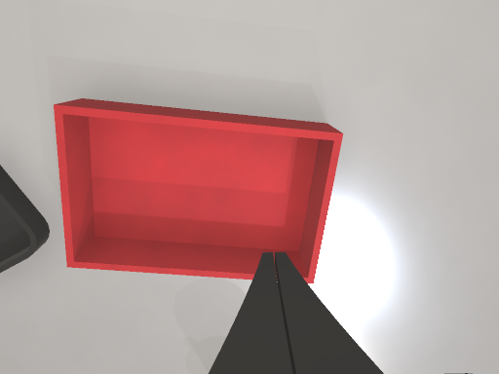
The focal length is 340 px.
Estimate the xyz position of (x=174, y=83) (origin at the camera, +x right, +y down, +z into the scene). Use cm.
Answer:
(-6.4, -9.0, 29.6)

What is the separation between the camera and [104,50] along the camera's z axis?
28.5cm

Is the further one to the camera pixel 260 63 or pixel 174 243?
pixel 174 243

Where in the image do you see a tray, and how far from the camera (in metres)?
(191, 188), 0.326 metres

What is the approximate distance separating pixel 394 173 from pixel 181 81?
8.54 inches

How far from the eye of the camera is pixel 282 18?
282mm

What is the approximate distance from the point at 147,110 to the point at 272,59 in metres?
0.113

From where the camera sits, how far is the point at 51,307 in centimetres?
36.9

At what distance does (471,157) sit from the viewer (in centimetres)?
32.9

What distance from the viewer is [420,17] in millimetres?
285

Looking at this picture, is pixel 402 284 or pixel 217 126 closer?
pixel 217 126

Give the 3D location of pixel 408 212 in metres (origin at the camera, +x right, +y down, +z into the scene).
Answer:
(0.160, 0.026, 0.346)

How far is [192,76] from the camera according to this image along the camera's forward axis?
11.59 inches

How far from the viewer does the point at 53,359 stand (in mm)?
393

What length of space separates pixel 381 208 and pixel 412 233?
0.047 metres

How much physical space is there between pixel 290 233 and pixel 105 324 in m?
0.229

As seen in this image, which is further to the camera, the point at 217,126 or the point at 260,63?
the point at 260,63

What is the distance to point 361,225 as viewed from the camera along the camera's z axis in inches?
13.74
